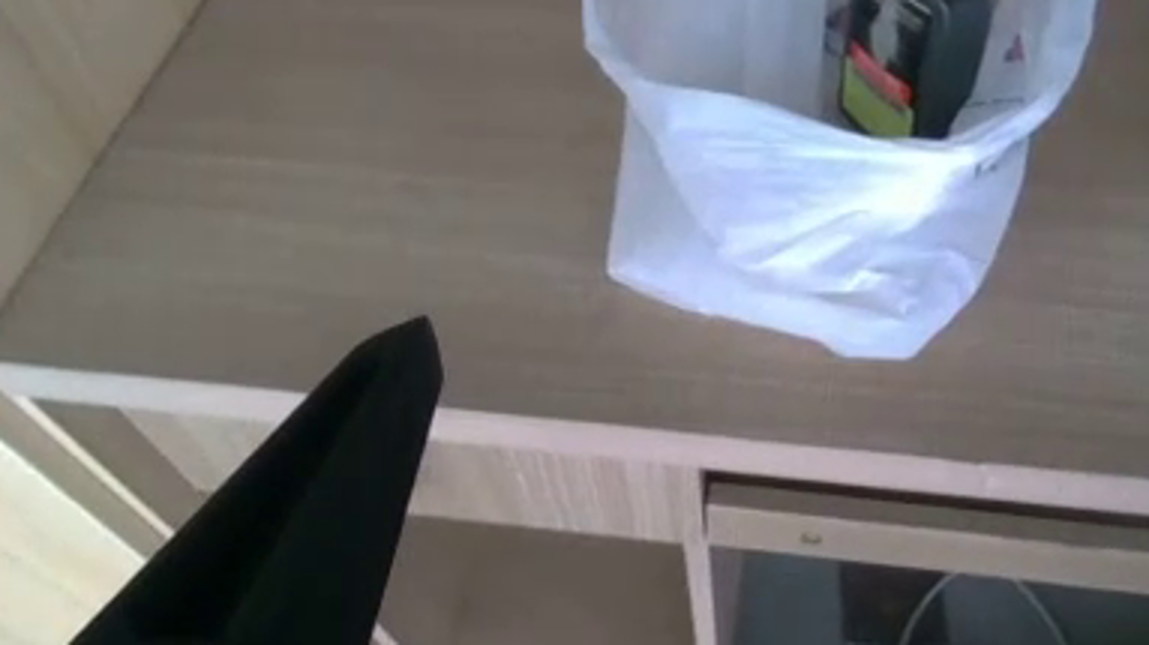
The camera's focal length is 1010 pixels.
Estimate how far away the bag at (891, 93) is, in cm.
37.8
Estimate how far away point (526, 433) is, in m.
0.405
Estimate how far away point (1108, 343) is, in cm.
41.9
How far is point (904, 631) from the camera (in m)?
1.040
